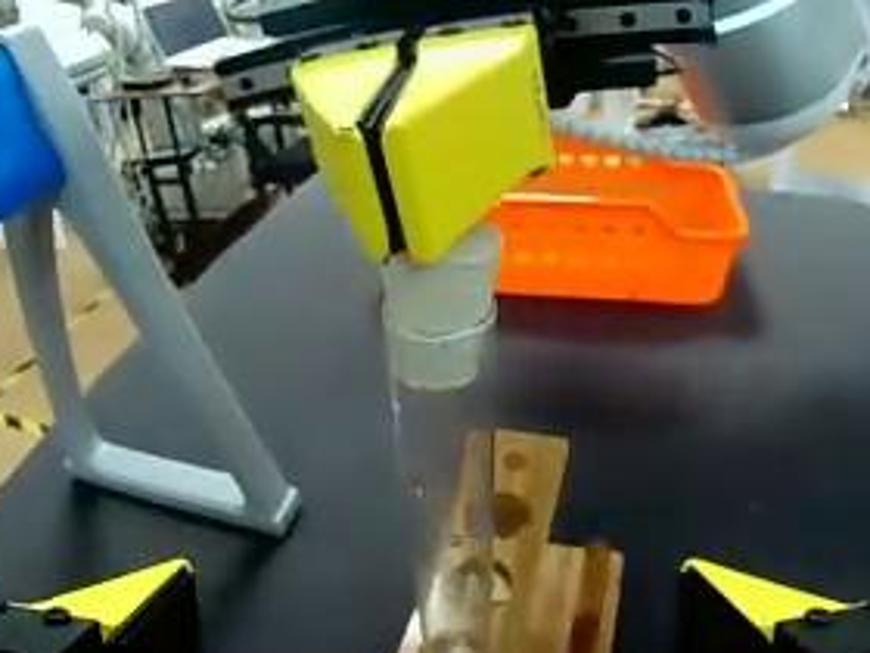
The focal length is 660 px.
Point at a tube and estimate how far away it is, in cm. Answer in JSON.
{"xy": [439, 312], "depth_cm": 10.9}
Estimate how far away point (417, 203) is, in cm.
9.3
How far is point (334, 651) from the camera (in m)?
0.275
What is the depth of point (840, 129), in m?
3.183
